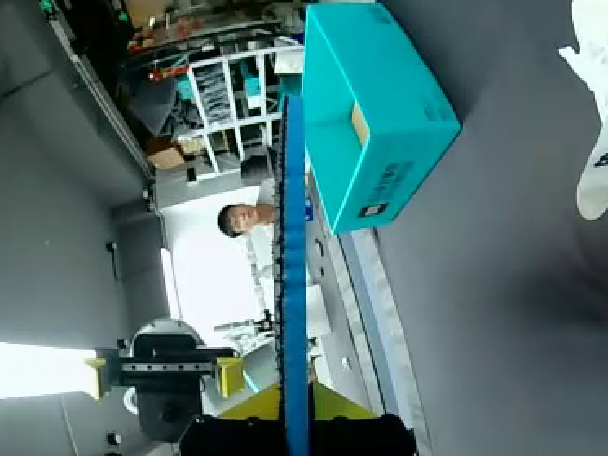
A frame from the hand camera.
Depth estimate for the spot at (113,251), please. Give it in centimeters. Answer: around 468.8 centimeters
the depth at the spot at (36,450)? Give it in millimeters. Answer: around 1760 millimeters
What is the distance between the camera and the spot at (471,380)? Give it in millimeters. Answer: around 498 millimeters
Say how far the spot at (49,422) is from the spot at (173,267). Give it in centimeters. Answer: around 293.9 centimeters
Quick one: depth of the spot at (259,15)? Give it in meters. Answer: around 2.960 meters
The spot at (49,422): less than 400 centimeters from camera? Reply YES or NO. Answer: YES
